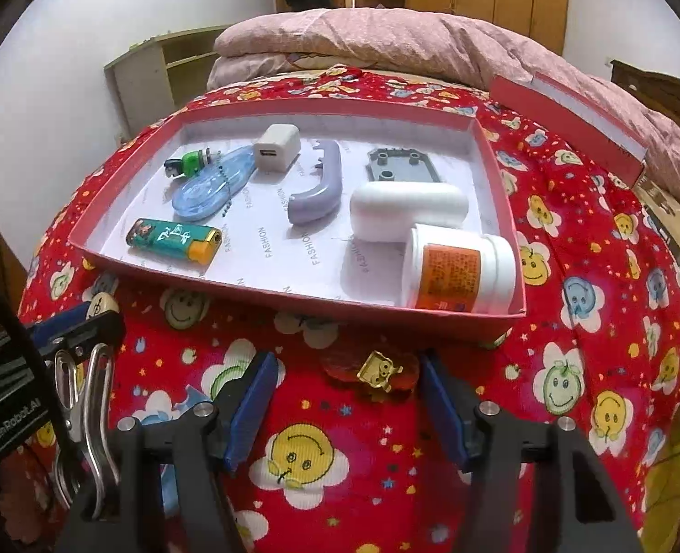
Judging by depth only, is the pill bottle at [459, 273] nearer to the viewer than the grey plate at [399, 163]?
Yes
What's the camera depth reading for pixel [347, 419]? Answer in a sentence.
From where the picture was taken, pixel [347, 419] is about 107 mm away.
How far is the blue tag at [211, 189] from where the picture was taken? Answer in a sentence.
In camera coordinates, the blue tag at [211, 189] has a depth of 172 mm.
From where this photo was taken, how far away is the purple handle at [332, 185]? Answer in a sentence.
The distance between the camera and the purple handle at [332, 185] comes out to 157 mm.
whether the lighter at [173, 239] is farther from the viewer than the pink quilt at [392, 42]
No
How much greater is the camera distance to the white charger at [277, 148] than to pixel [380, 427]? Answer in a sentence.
The depth of the white charger at [277, 148] exceeds that of pixel [380, 427] by 70 mm.
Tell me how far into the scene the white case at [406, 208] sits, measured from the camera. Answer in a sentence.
Judging by eye, the white case at [406, 208] is 117 mm from the camera.
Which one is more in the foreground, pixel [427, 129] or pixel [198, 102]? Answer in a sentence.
Between pixel [427, 129] and pixel [198, 102], the one that comes first in depth is pixel [427, 129].
